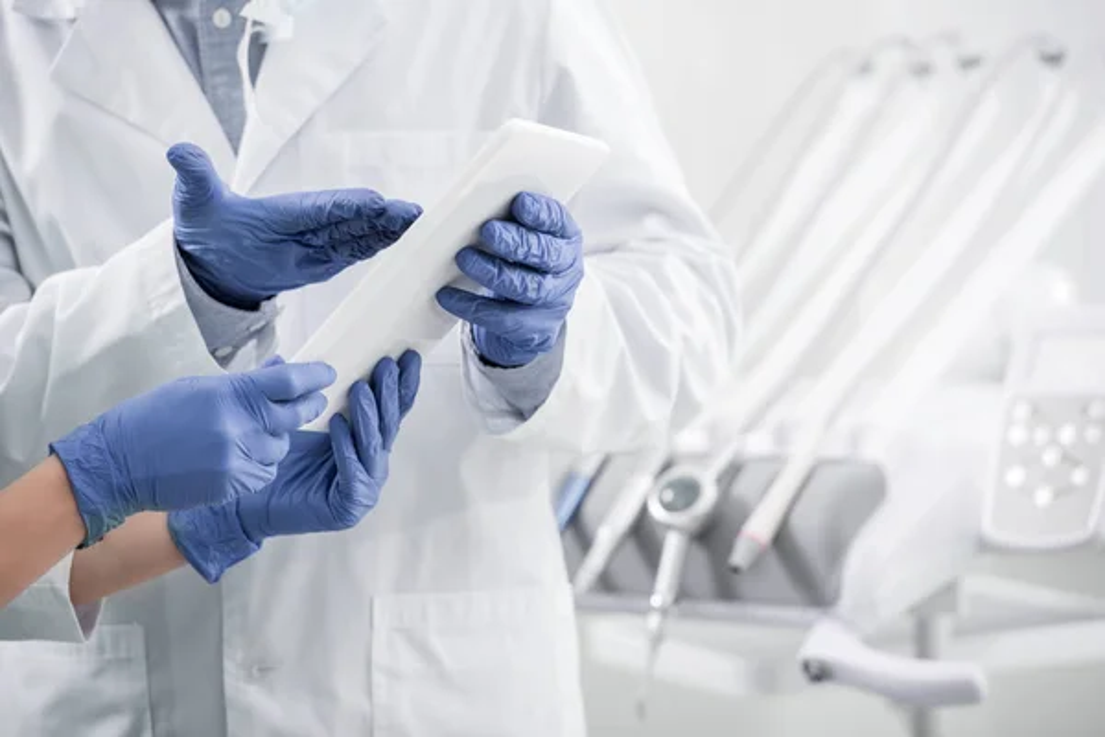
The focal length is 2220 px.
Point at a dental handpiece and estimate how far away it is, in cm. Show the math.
Pixel: (680, 527)
Edge pixels: (639, 712), (691, 467)
Apparent size = √((691 − 639)² + (712 − 467)²) = 250 px
True size ≈ 22.6 cm
Depth = focal length × true size ÷ apparent size = 2220 × 22.6 ÷ 250 = 200.7 cm
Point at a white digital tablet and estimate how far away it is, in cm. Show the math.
Pixel: (439, 245)
Edge pixels: (310, 426), (564, 131)
Apparent size = √((564 − 310)² + (426 − 131)²) = 389 px
True size ≈ 23.6 cm
Depth = focal length × true size ÷ apparent size = 2220 × 23.6 ÷ 389 = 134.7 cm
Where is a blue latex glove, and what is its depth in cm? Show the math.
Pixel: (190, 441)
Edge pixels: (72, 485), (334, 378)
Apparent size = √((334 − 72)² + (485 − 378)²) = 283 px
True size ≈ 16.8 cm
Depth = focal length × true size ÷ apparent size = 2220 × 16.8 ÷ 283 = 131.8 cm
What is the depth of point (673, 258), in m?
1.62
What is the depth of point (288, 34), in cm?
157.1
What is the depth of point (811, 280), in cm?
243.4
